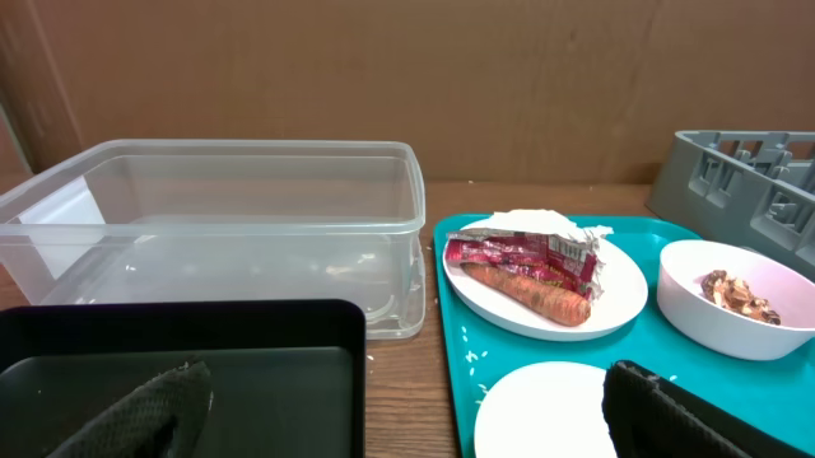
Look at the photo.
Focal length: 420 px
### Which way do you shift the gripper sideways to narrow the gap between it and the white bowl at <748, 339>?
right

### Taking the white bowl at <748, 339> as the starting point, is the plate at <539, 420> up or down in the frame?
down

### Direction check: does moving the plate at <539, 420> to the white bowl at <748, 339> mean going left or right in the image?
right

